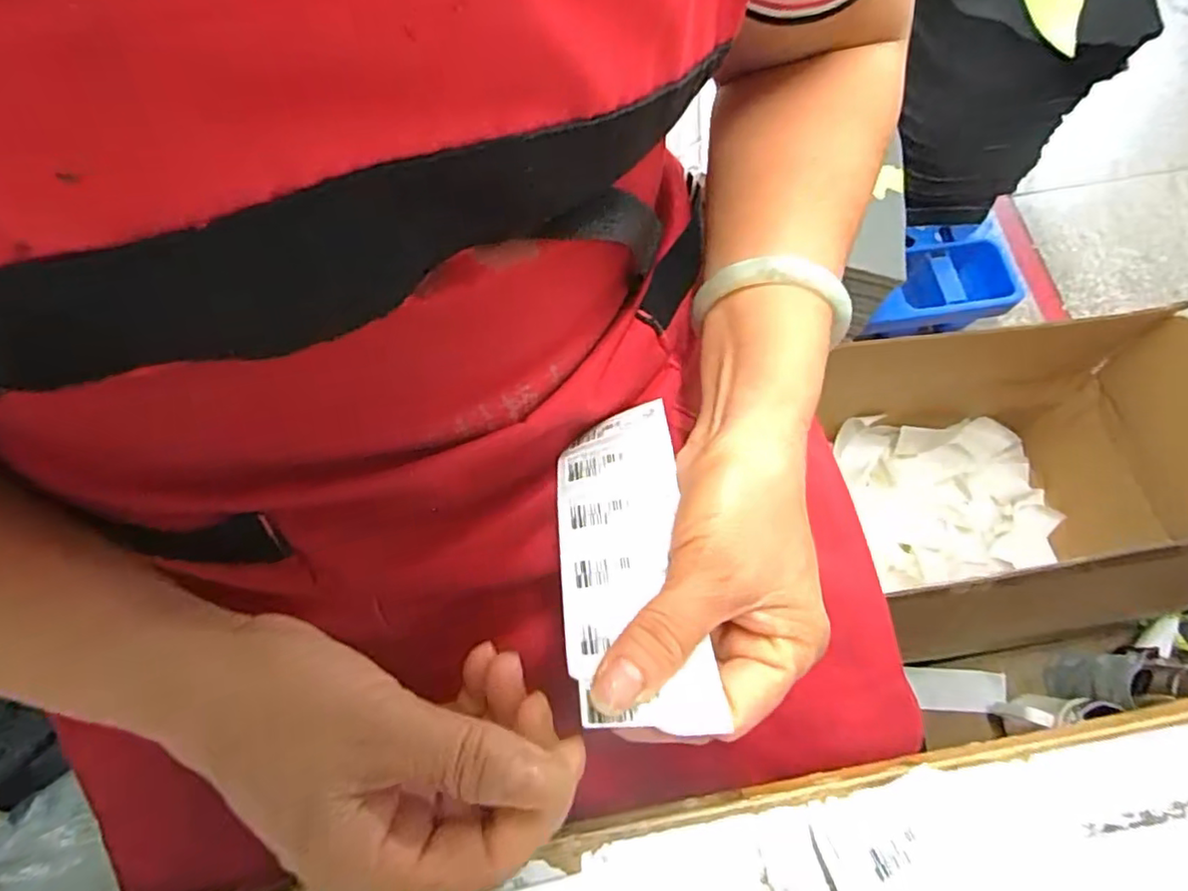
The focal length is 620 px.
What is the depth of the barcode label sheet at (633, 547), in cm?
24.7
